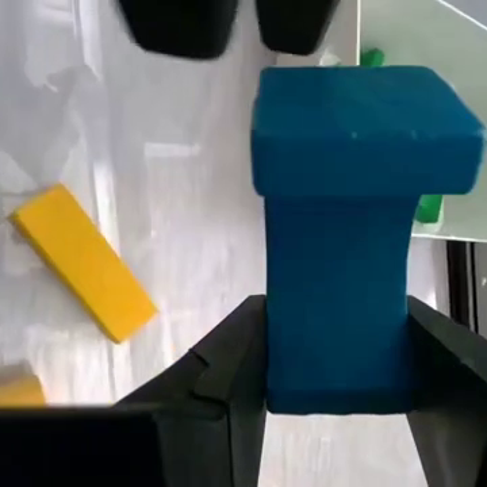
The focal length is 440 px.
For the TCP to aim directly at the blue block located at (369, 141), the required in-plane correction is 0.1 cm right and 4.8 cm up.
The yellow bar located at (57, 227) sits 14.1 cm from the gripper's fingertips.
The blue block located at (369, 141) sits 5.7 cm from the camera.
